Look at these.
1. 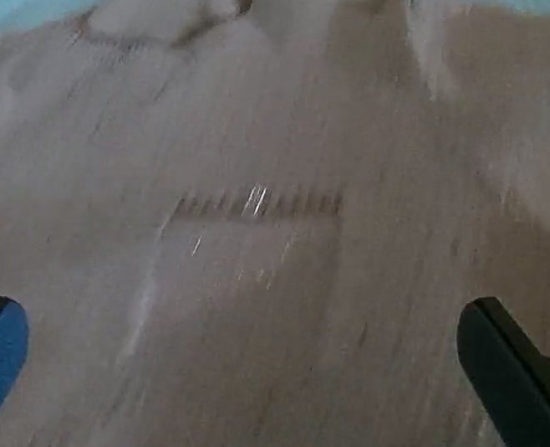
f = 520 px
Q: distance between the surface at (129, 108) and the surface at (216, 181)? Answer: 10.0 cm
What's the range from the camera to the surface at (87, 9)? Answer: 37.0 cm
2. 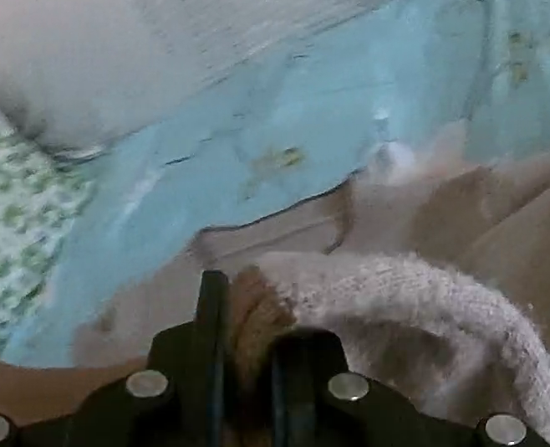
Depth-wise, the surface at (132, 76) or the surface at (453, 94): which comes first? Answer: the surface at (453, 94)
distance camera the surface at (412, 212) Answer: 33.9 cm
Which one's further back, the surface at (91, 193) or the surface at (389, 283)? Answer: the surface at (91, 193)
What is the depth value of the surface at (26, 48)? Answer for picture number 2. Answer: 60.6 cm
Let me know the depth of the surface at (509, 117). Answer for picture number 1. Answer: 21.2 cm
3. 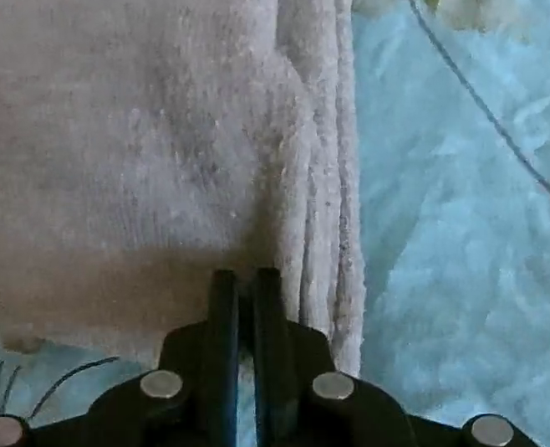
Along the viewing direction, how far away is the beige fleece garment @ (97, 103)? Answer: 13.3 cm
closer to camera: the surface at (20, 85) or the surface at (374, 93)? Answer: the surface at (20, 85)
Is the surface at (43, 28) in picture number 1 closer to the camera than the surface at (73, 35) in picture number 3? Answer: no
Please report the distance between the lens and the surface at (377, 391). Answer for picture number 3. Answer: 8.1 cm
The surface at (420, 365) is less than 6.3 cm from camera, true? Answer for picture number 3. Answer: no
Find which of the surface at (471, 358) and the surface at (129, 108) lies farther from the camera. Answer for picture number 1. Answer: the surface at (129, 108)
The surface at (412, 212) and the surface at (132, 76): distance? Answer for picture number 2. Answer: 42.5 cm
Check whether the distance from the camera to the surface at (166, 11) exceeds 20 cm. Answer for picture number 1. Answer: yes
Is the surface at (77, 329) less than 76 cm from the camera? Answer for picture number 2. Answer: yes
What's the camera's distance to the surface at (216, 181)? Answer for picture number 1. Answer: 23.6 cm
